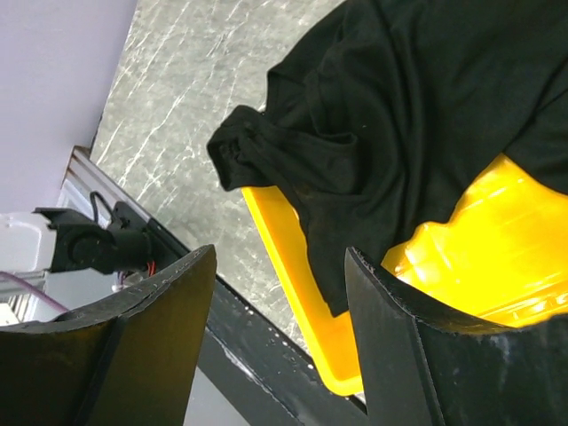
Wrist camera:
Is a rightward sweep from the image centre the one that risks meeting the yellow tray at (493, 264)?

Yes

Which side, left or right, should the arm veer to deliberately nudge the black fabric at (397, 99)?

Right

